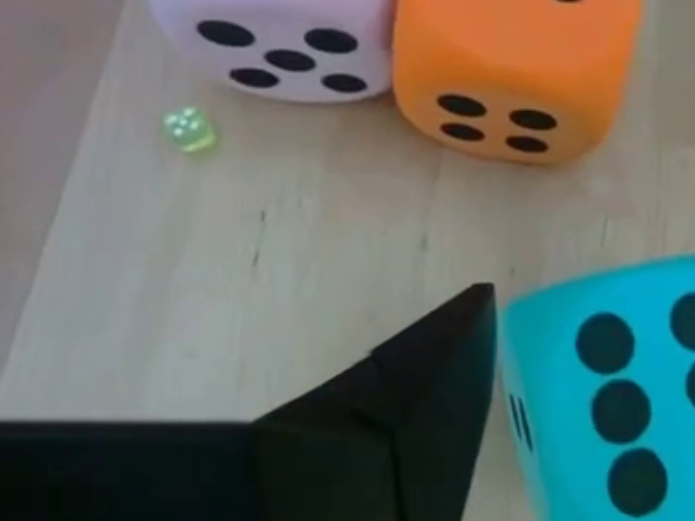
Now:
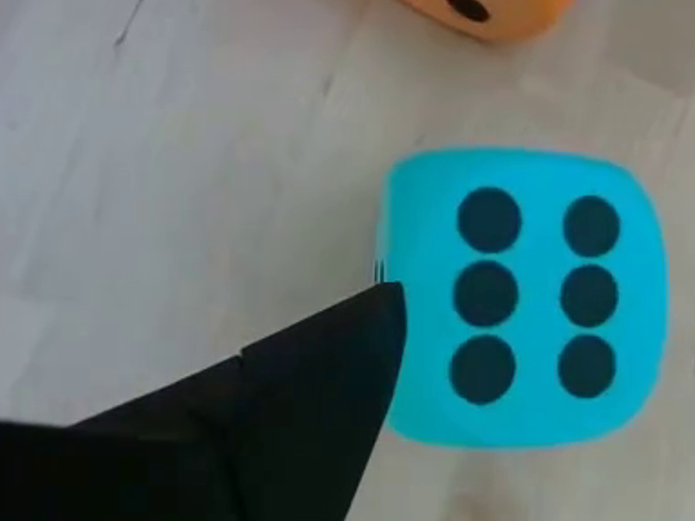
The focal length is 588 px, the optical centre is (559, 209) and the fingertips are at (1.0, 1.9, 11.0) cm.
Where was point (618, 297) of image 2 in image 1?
out of view
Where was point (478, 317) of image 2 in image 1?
[619, 434]
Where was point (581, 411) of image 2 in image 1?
out of view
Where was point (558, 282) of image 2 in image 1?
[681, 382]
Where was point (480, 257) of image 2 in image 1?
[606, 379]
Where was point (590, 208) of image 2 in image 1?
[692, 305]
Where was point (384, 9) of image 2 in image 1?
[454, 163]
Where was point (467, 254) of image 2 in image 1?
[594, 379]
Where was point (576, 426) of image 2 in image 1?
out of view
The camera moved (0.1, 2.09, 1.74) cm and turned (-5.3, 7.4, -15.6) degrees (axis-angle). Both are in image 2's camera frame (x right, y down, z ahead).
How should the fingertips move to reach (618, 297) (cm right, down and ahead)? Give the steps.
Match in image 1: out of view, so can't triangulate
Depth by eye ≈ 18.4 cm
Right of the camera = (x - centre x) * depth / focal length = (618 - 559) * 18.4 / 588 = 1.8 cm
Down from the camera = (y - centre y) * depth / focal length = (297 - 209) * 18.4 / 588 = 2.8 cm
From the fingertips = (right, down, depth) - fingertips = (1.8, 2.8, 18.4) - (1.0, 1.9, 11.0) = (0.8, 0.9, 7.4) cm
Would the fingertips close on that exact spot? no
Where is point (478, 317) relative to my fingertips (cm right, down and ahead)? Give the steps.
Match in image 1: (619, 434)
Lens distortion: small
Corrected for the turn = (619, 434) rotated by (5.3, -7.4, 15.6) degrees = (489, 372)
Disparity in y = 372 - 317 = 55 px
Pixels from centre = 372 - 209 = 163 px
Depth = (focal length * move down - pixels from centre * move ahead) / disparity = (588 * 2.09 - 163 * 1.74) / 55 = (1228.92 - 283.62) / 55 = 945.3 / 55 = 17.2 cm
Right of the camera = (x - centre x) * depth / focal length = (478 - 559) * 17.2 / 588 = -2.4 cm
Down from the camera = (y - centre y) * depth / focal length = (317 - 209) * 17.2 / 588 = 3.2 cm
From the fingertips = (right, down, depth) - fingertips = (-2.4, 3.2, 17.2) - (1.0, 1.9, 11.0) = (-3.4, 1.3, 6.2) cm
Would the fingertips close on that exact spot? no
